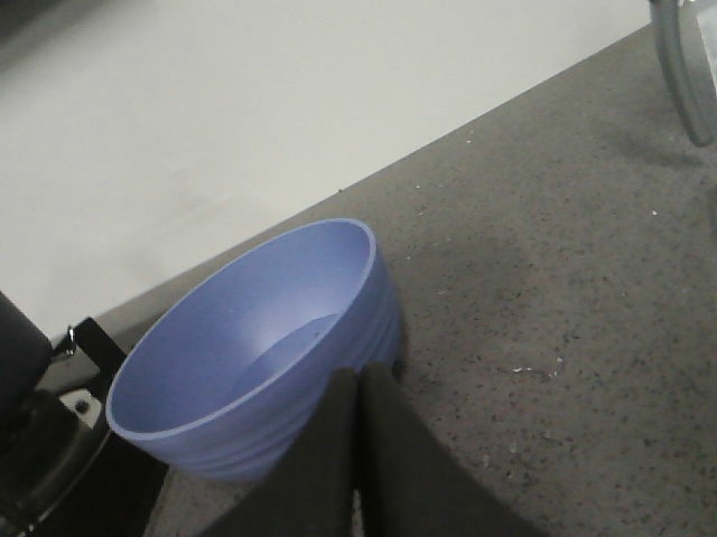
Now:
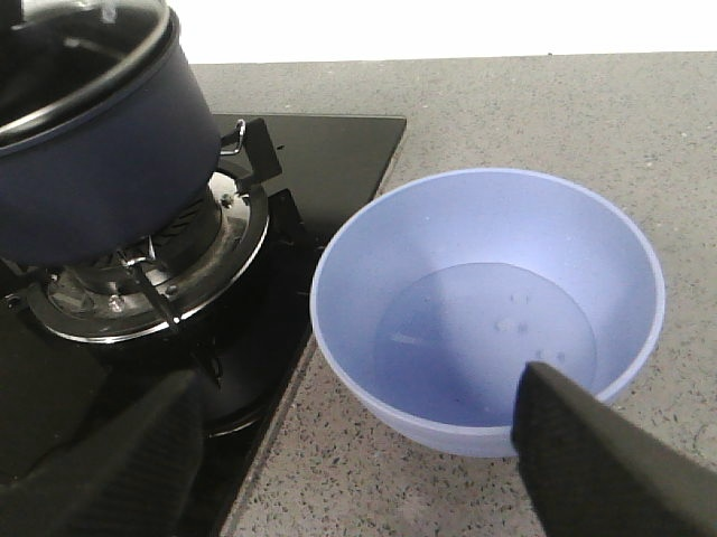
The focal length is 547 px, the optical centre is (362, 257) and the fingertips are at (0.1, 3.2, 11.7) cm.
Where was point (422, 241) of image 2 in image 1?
[237, 333]
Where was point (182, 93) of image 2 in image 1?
out of view
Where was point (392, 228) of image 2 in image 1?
[201, 331]
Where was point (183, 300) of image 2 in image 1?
[38, 504]
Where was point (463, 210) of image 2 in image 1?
[258, 291]
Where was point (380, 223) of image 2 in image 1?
[184, 329]
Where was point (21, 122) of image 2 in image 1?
out of view
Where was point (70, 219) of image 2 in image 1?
out of view
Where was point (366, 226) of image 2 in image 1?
[169, 336]
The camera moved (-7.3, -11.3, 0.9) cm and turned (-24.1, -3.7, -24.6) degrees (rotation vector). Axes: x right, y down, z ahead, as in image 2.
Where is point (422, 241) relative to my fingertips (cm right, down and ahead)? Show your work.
Match in image 1: (237, 333)
Lens distortion: small
Without the rotation = (237, 333) rotated by (24.1, 3.7, 24.6) degrees = (297, 51)
Parallax in y = 51 − 241 = -190 px
Pixels from centre = 51 − 257 = -206 px
Depth = (focal length × move down − pixels from centre × move ahead) ÷ parallax = (547 × (-11.3) − (-206) × 0.9) ÷ (-190) = (-6181.1 − (-185.4)) ÷ (-190) = -5995.7 ÷ (-190) = 31.6 cm
Right of the camera = (x − centre x) × depth ÷ focal length = (422 − 362) × 31.6 ÷ 547 = 3.5 cm
Down from the camera = (y − centre y) × depth ÷ focal length = (241 − 257) × 31.6 ÷ 547 = -0.9 cm
From the fingertips = (right, down, depth) − fingertips = (3.5, -0.9, 31.6) − (0.1, 3.2, 11.7) = (3.4, -4.1, 19.9) cm
Is that point where the fingertips would close? no
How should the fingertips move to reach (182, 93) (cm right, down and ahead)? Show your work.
Match in image 1: out of view, so can't triangulate
Depth ≈ 30.4 cm
Right of the camera = (x − centre x) × depth ÷ focal length = (182 − 362) × 30.4 ÷ 547 = -10.0 cm
Down from the camera = (y − centre y) × depth ÷ focal length = (93 − 257) × 30.4 ÷ 547 = -9.1 cm
From the fingertips = (right, down, depth) − fingertips = (-10.0, -9.1, 30.4) − (0.1, 3.2, 11.7) = (-10.1, -12.3, 18.7) cm
Is that point where the fingertips would close? no
